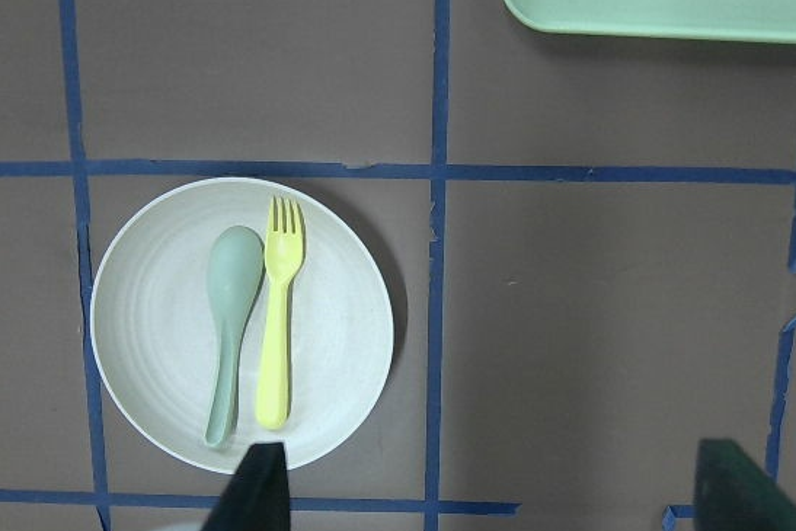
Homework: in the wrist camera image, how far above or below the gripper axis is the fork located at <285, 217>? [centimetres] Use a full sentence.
According to the wrist camera, the fork located at <285, 217> sits relative to the claw's center line at 3 centimetres up.

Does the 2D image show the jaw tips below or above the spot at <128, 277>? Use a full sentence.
In the 2D image, the jaw tips are below the spot at <128, 277>.

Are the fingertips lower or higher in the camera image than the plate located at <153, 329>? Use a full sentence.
In the camera image, the fingertips appear lower than the plate located at <153, 329>.

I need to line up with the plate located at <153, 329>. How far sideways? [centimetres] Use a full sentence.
Lining my fingers up with the plate located at <153, 329> takes a sideways move of 22 centimetres left.

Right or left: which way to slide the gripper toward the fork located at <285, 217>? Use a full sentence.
Relative to the end effector, the fork located at <285, 217> falls on the left.

